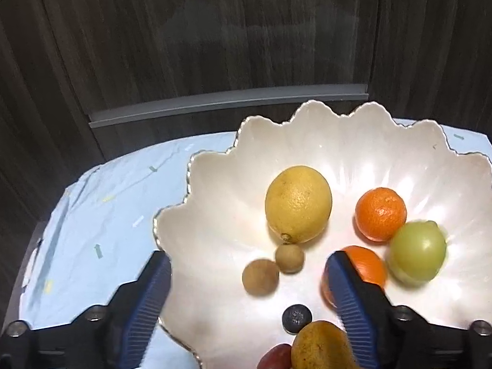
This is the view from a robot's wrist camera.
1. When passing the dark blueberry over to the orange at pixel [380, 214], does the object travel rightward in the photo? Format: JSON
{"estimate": "yes"}
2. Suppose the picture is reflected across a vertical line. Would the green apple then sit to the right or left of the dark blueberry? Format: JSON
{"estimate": "left"}
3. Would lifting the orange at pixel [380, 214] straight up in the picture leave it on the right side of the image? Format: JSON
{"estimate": "yes"}
